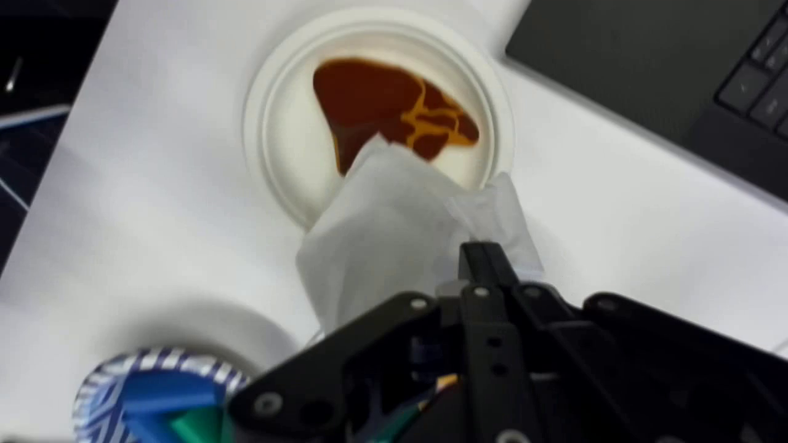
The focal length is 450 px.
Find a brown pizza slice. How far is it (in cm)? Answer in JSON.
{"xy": [370, 99], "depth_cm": 25.8}
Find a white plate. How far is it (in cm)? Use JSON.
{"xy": [256, 132], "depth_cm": 26.6}
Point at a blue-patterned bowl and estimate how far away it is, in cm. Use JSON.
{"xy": [90, 393], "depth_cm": 29.5}
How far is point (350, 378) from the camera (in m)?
0.095
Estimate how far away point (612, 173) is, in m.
0.274
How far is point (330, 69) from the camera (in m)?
0.252
